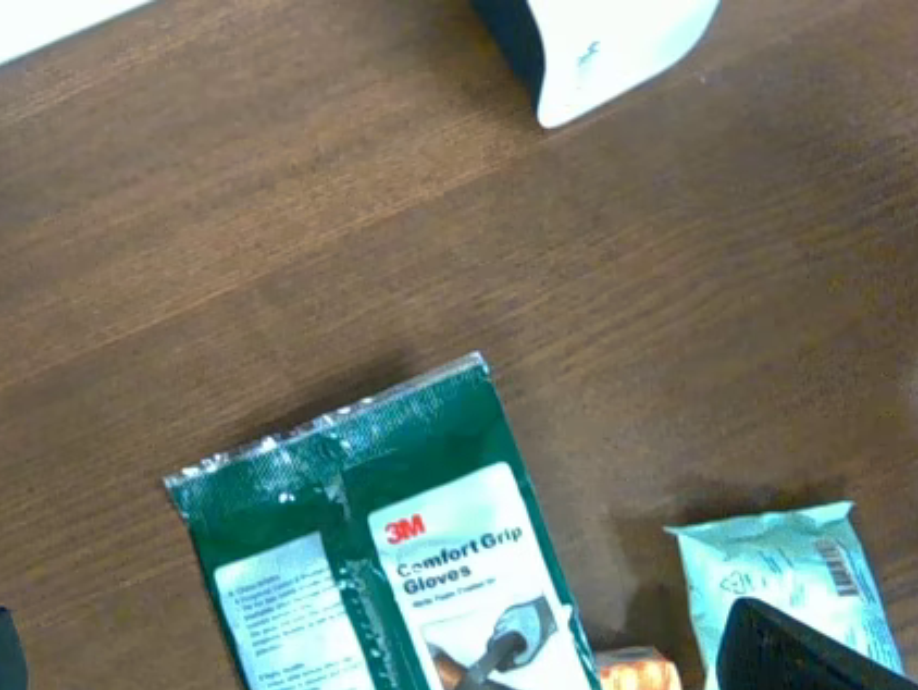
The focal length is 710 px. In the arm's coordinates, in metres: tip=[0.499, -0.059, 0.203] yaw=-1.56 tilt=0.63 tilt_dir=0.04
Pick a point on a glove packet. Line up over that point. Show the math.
Glove packet: pixel (427, 577)
Going straight down, the gripper lands at: (381, 560)
Error right in the picture ≈ 0.018 m
Error up in the picture ≈ -0.006 m
Picture right, in the arm's axes = (cos(yaw), sin(yaw)) = (cos(-1.56), sin(-1.56)) = (0.011, -1.000)
Picture up, in the arm's axes = (-sin(yaw), cos(yaw)) = (1.000, 0.011)
Move = error right * picture right + error up * picture up = 0.018 * (0.011, -1.000) + (-0.006) * (1.000, 0.011) = (-0.006, -0.018) m
Target = tip + move = (0.499, -0.059) + (-0.006, -0.018) = (0.493, -0.077) m
Distance to move = sqrt((-0.006)^2 + (-0.018)^2) = 0.019 m
Lined up already (within 0.02 m)? 0.019 < 0.02, so yes
